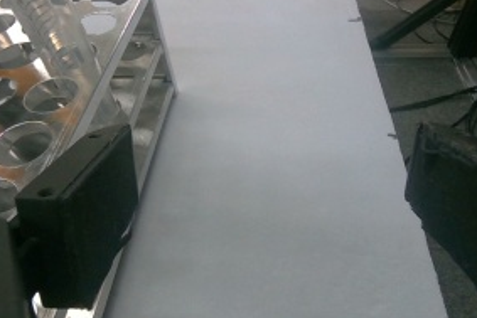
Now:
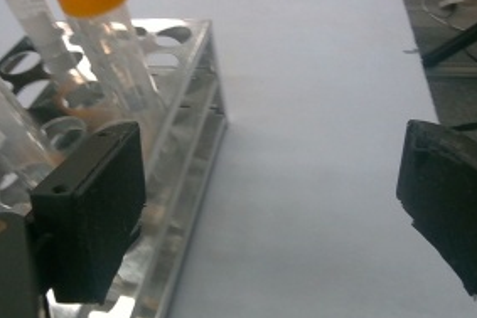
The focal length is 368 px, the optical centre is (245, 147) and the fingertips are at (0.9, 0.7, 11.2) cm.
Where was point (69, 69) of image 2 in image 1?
out of view
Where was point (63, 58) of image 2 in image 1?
out of view
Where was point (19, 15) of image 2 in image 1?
out of view
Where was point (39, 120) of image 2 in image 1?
out of view
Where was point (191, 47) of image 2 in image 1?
[129, 8]
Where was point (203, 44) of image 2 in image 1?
[142, 5]
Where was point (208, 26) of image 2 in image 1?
out of view
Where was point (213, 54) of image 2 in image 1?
[156, 20]
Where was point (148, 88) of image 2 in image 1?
[83, 48]
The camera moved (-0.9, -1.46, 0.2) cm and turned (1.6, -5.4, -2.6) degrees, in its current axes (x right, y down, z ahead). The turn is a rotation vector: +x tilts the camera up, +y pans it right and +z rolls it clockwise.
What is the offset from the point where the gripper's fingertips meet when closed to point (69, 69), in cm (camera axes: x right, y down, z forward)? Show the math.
In image 1: out of view, so can't triangulate
Estimated depth ≈ 17.0 cm
Right of the camera = (x - centre x) · depth / focal length = (69 - 245) · 17.0 / 368 = -8.1 cm
Down from the camera = (y - centre y) · depth / focal length = (69 - 147) · 17.0 / 368 = -3.6 cm
From the fingertips = (right, down, depth) - fingertips = (-8.1, -3.6, 17.0) - (0.9, 0.7, 11.2) = (-9.0, -4.3, 5.8) cm
Between the fingers? no
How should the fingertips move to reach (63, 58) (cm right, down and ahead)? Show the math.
In image 1: out of view, so can't triangulate
Estimated depth ≈ 17.7 cm
Right of the camera = (x - centre x) · depth / focal length = (63 - 245) · 17.7 / 368 = -8.8 cm
Down from the camera = (y - centre y) · depth / focal length = (58 - 147) · 17.7 / 368 = -4.3 cm
From the fingertips = (right, down, depth) - fingertips = (-8.8, -4.3, 17.7) - (0.9, 0.7, 11.2) = (-9.7, -5.0, 6.5) cm
Between the fingers? no
